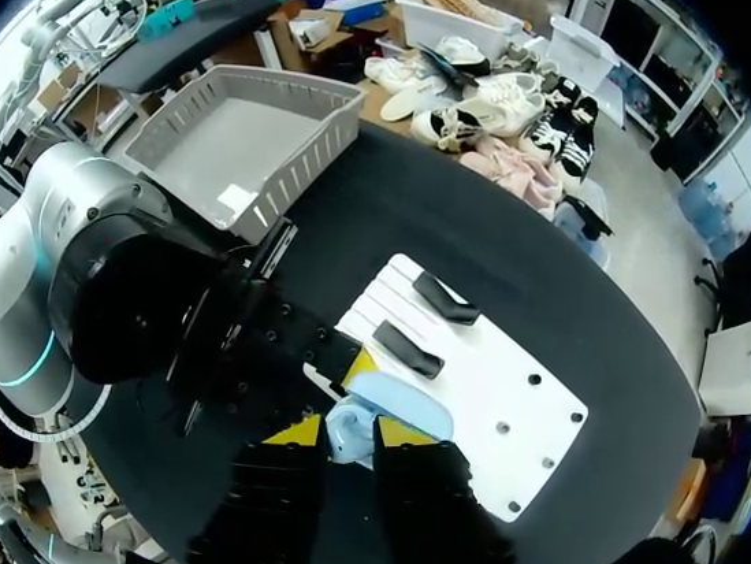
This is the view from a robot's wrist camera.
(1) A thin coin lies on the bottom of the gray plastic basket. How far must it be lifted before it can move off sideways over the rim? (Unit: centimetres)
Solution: 8
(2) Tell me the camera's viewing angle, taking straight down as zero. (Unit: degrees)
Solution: 18
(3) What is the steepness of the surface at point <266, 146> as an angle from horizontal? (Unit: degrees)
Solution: 0
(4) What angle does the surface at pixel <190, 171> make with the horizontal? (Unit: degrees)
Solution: 0
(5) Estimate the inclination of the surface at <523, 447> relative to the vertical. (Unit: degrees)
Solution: 90
